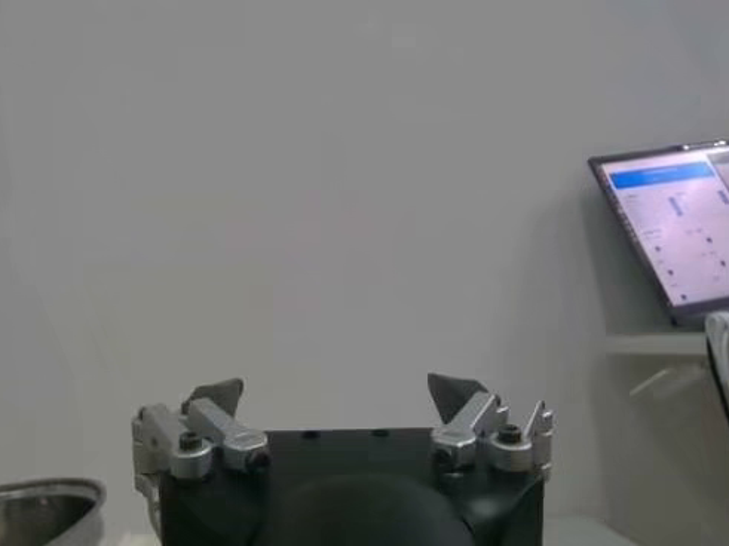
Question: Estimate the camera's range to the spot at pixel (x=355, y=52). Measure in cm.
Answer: 70.3 cm

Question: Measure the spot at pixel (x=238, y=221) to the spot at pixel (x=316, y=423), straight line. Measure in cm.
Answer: 28.5 cm

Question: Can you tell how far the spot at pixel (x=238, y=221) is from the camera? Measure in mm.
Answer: 641 mm

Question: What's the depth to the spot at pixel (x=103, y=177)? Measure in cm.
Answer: 61.0 cm

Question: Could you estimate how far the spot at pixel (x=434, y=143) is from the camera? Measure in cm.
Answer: 71.5 cm

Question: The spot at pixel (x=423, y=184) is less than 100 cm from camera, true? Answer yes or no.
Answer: yes

